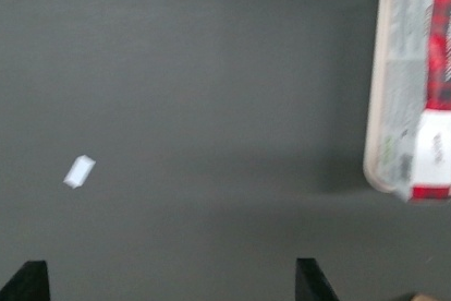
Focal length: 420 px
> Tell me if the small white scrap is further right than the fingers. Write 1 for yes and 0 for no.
0
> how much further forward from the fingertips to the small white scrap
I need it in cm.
33.6
